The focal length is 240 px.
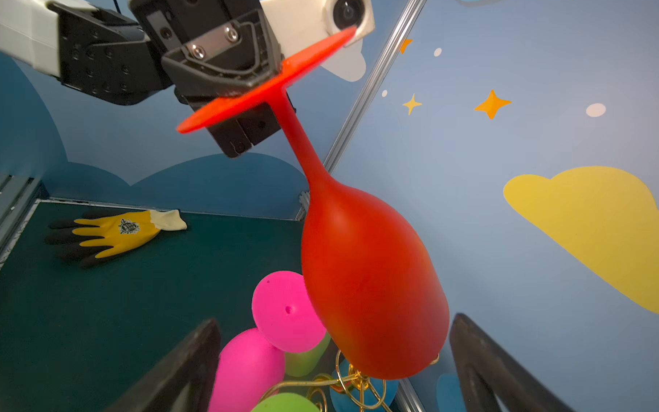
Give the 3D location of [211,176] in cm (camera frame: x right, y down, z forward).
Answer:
(-37.4, -9.1, 76.9)

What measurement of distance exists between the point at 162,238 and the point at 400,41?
33.77 inches

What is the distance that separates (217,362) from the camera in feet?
0.327

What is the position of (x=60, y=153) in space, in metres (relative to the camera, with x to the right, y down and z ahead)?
(-0.643, -0.118, 0.575)

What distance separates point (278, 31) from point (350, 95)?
0.690 meters

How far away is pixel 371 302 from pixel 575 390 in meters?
0.489

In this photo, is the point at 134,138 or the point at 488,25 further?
the point at 134,138

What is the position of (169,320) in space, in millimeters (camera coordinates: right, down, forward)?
(-326, 215, 507)

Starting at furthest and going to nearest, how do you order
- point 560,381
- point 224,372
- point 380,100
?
point 380,100 → point 560,381 → point 224,372

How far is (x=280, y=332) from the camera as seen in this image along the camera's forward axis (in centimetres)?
22.3

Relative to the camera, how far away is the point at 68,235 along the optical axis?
491mm

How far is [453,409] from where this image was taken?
10.07 inches

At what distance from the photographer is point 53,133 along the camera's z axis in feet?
1.794

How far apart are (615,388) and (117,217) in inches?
37.83

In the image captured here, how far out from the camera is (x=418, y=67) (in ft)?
2.268

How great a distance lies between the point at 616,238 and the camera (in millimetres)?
362

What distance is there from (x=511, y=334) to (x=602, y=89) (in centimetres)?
41.2

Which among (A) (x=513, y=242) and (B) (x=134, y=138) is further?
(B) (x=134, y=138)

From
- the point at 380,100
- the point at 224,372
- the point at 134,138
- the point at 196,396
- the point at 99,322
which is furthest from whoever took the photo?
the point at 380,100

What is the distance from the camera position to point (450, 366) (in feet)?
1.746

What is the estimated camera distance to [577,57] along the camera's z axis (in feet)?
1.359

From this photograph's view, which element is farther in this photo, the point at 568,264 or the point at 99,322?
the point at 99,322

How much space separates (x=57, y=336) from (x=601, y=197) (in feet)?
2.936
